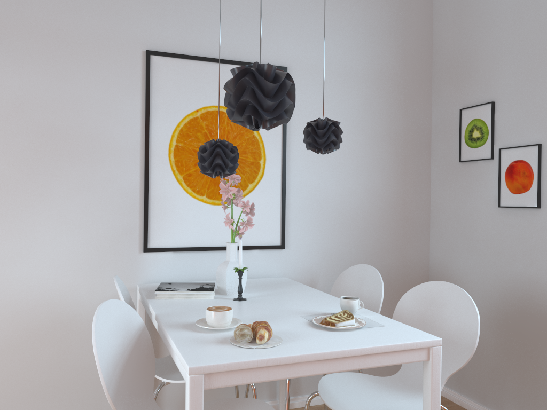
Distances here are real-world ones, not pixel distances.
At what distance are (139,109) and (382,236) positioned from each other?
1.65 metres

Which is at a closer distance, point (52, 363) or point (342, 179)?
point (52, 363)

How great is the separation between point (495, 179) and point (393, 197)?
0.61 m

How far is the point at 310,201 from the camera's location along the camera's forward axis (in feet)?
9.22

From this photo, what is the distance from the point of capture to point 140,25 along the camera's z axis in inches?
96.9

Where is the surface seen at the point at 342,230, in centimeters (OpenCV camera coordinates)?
(51, 19, 289)

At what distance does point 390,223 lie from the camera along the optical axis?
3.01m

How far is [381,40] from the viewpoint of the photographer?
117 inches

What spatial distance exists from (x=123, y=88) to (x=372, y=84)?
1.51 metres

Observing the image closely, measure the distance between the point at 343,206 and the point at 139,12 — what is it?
5.20ft

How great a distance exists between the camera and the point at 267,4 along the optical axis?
107 inches

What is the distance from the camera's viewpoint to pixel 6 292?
7.39 ft

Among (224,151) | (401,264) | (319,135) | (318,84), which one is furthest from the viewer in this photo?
(401,264)

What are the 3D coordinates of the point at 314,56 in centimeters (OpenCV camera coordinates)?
(33, -85, 282)

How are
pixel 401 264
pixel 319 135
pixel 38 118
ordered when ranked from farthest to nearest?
pixel 401 264
pixel 38 118
pixel 319 135

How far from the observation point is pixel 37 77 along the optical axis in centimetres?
229

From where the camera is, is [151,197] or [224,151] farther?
[151,197]

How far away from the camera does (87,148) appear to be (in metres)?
2.38

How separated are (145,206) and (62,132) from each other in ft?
1.77

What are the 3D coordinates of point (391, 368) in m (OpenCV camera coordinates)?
(0.84, 1.07, 3.02)

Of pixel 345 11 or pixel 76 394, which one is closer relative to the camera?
pixel 76 394

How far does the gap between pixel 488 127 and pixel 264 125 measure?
4.81 feet

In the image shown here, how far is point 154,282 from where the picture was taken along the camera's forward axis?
2493mm
